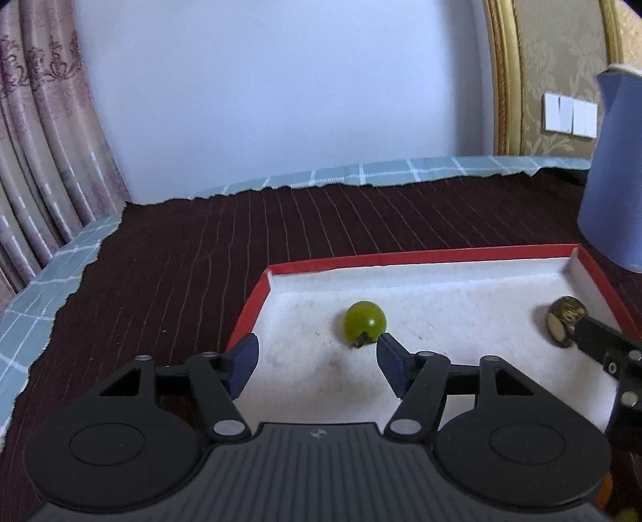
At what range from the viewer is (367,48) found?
1.895 ft

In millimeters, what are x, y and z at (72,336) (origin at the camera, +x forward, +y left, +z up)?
(289, 324, -91)

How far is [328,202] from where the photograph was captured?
427 millimetres

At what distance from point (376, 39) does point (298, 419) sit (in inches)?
29.96

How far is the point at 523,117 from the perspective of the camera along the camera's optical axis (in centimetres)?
49.7

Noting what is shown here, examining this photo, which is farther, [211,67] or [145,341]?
[211,67]

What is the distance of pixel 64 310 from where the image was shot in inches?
13.10

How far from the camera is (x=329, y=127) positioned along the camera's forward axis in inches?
28.88

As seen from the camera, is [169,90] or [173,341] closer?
[173,341]

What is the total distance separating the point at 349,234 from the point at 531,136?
1.826ft

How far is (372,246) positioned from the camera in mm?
329

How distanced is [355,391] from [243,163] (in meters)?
0.795

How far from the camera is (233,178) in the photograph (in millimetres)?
878

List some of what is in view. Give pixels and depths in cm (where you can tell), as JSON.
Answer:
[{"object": "red-rimmed tray", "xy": [401, 257], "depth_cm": 25.3}, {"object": "tall blue kettle", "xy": [614, 181]}, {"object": "small green round fruit", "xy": [365, 324], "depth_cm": 21.5}, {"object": "teal checked tablecloth", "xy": [361, 173], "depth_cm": 51.1}]

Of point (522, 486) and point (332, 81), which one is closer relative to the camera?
point (522, 486)

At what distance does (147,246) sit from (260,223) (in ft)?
0.650

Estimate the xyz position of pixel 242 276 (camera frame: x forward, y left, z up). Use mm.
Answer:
(327, 84, -10)

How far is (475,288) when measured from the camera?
24.6cm
